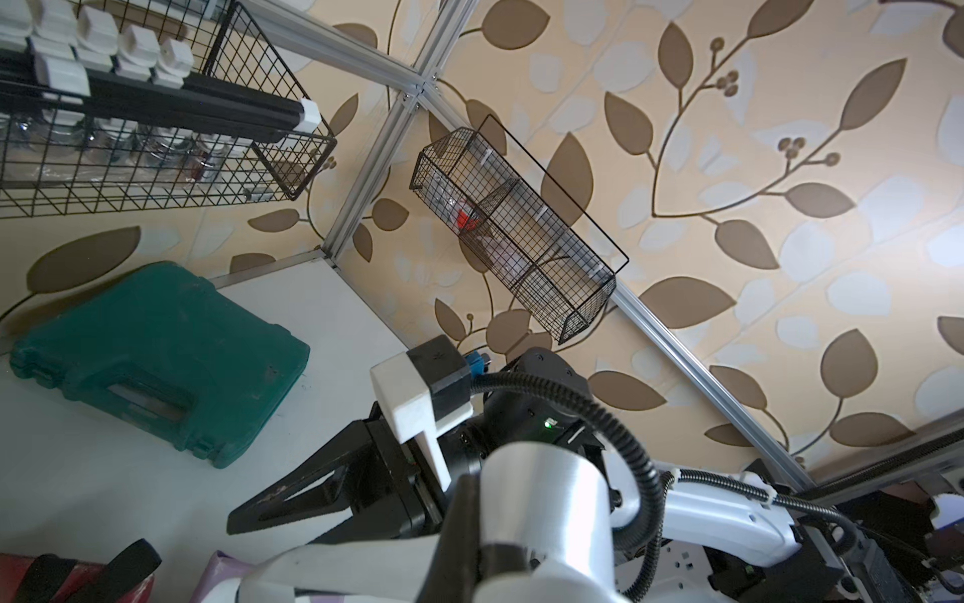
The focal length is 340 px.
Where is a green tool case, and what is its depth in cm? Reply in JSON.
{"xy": [158, 353], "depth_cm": 41.4}
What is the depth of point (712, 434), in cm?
66.8
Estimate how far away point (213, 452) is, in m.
0.41
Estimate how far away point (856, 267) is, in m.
0.51
